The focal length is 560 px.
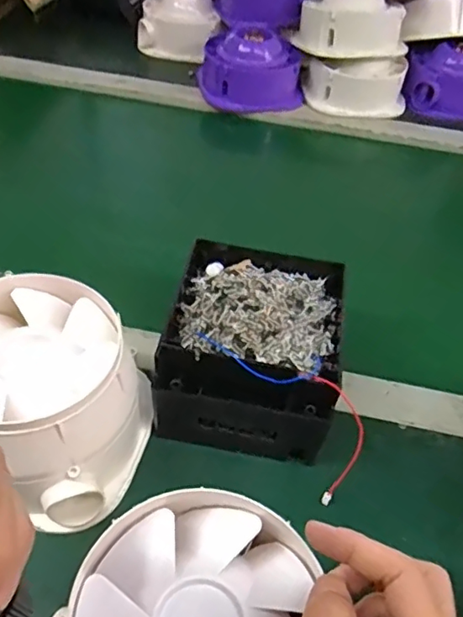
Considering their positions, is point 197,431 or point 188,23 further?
point 188,23

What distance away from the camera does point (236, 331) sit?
0.377 m

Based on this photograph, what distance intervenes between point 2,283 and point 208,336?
0.449ft

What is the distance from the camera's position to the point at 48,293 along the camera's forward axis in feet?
1.187

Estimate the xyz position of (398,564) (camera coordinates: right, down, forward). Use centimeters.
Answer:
(6.8, 10.4, 22.2)

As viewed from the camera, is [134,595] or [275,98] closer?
[134,595]

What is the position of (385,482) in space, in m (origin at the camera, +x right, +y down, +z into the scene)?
(0.104, 0.118, 0.375)

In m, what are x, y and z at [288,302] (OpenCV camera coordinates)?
(0.041, -0.004, 0.400)

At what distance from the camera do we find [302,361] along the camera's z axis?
0.374m

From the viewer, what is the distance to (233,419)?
1.203 feet

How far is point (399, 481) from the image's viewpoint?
0.377 m

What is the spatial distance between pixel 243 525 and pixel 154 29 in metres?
0.761

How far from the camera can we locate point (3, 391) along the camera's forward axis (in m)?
0.311

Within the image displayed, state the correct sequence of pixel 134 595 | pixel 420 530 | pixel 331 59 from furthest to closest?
pixel 331 59 > pixel 420 530 > pixel 134 595

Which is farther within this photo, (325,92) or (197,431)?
(325,92)

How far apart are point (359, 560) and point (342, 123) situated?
2.041ft

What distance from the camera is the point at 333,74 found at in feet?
2.421

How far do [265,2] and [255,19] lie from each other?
2.4 centimetres

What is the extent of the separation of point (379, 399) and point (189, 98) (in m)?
0.501

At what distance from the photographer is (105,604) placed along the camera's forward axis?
242 millimetres

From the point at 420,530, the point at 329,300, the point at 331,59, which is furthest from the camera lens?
the point at 331,59

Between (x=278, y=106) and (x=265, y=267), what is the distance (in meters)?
0.384

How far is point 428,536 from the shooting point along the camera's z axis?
1.130 ft
